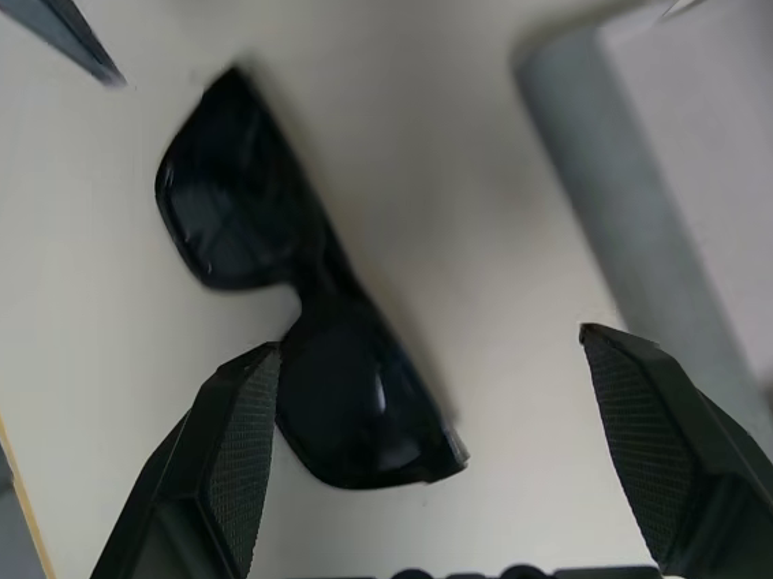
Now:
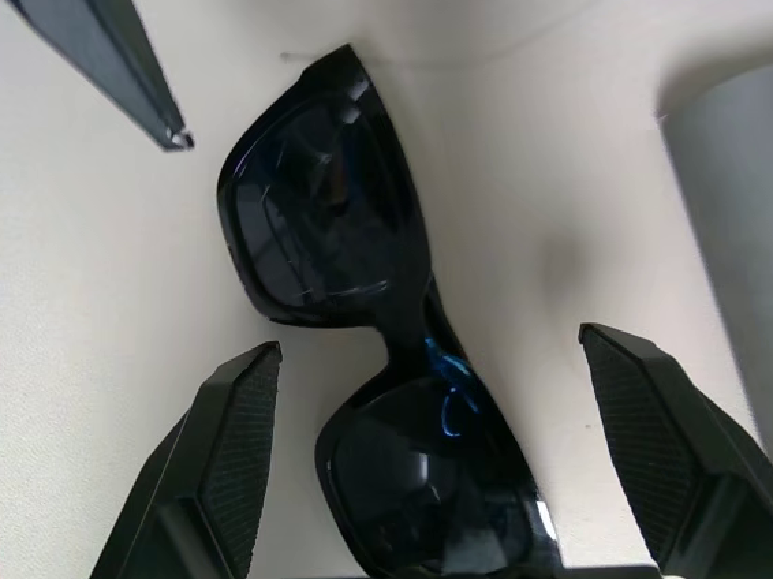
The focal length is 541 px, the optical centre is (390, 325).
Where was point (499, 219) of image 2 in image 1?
[388, 183]
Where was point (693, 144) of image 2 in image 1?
[544, 94]
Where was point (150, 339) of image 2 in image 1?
[123, 322]
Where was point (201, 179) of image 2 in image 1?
[142, 188]
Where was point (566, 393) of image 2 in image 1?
[462, 318]
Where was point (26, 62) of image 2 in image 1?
out of view
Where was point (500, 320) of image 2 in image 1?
[401, 266]
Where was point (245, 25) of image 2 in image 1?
[156, 53]
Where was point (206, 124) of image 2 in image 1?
[139, 142]
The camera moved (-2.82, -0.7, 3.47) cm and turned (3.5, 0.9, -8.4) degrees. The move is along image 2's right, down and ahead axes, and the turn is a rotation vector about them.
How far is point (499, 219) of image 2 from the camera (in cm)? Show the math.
In image 1: (388, 183)
Lens distortion: small
With the camera's turn undone = (388, 183) rotated by (-3.5, -0.9, 8.4) degrees = (398, 218)
Disparity in x = 398 - 499 = -101 px
Pixels from centre = 398 - 390 = 8 px
Depth = (focal length · move right - pixels from centre · move ahead) / disparity = (541 · (-2.82) - 8 · 3.47) / (-101) = (-1525.62 - 27.76) / (-101) = -1553.38 / (-101) = 15.4 cm
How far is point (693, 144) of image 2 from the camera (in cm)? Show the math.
In image 1: (544, 94)
Lens distortion: small
With the camera's turn undone = (544, 94) rotated by (-3.5, -0.9, 8.4) degrees = (560, 156)
Disparity in x = 560 - 693 = -133 px
Pixels from centre = 560 - 390 = 170 px
Depth = (focal length · move right - pixels from centre · move ahead) / disparity = (541 · (-2.82) - 170 · 3.47) / (-133) = (-1525.62 - 589.9) / (-133) = -2115.52 / (-133) = 15.9 cm
